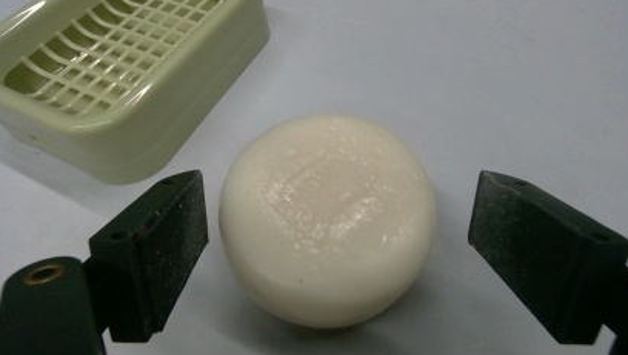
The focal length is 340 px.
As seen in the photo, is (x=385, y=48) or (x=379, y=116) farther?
(x=385, y=48)

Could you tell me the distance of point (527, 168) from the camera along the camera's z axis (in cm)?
14.4

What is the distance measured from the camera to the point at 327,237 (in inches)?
3.52

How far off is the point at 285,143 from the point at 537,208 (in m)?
0.068

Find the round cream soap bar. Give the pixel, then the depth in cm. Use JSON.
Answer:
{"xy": [328, 217], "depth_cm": 9.2}

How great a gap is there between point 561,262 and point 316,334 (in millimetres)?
74

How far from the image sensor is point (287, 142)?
10.5cm

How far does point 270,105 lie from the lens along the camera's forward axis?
160mm

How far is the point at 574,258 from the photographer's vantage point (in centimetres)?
6.4

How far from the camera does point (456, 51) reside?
0.181m

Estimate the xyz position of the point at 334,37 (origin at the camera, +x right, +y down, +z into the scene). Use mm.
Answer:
(12, -78, 185)

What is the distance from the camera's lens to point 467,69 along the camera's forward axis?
0.570 ft

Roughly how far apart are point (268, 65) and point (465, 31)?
0.113 meters

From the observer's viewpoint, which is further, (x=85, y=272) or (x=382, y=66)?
(x=382, y=66)

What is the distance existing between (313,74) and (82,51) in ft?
0.364

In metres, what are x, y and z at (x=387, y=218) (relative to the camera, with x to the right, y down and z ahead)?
(0.020, 0.011, 0.092)

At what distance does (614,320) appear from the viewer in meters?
0.062

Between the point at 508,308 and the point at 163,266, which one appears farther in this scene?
the point at 508,308
